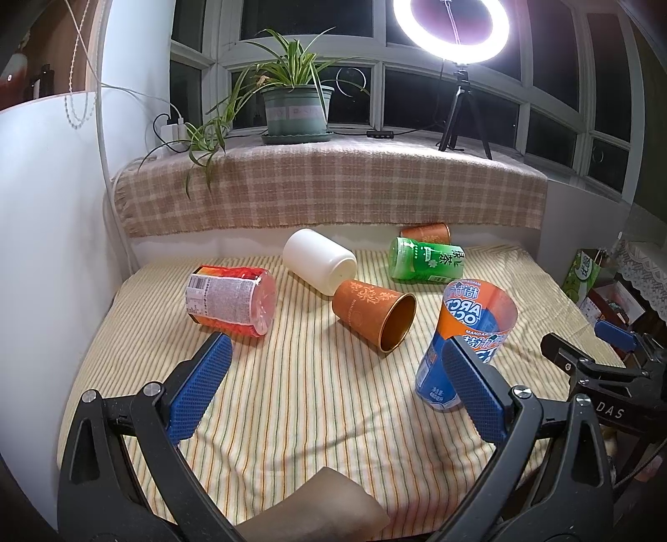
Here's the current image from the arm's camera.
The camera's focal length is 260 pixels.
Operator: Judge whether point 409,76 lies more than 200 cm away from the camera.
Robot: no
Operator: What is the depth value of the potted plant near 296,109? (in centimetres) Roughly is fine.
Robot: 41 cm
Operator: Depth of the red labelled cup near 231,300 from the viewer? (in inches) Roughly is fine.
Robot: 10 in
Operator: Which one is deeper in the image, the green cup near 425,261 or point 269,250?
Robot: point 269,250
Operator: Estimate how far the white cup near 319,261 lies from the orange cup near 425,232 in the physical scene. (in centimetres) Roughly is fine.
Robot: 21 cm
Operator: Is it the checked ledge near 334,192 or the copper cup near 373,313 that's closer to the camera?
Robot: the copper cup
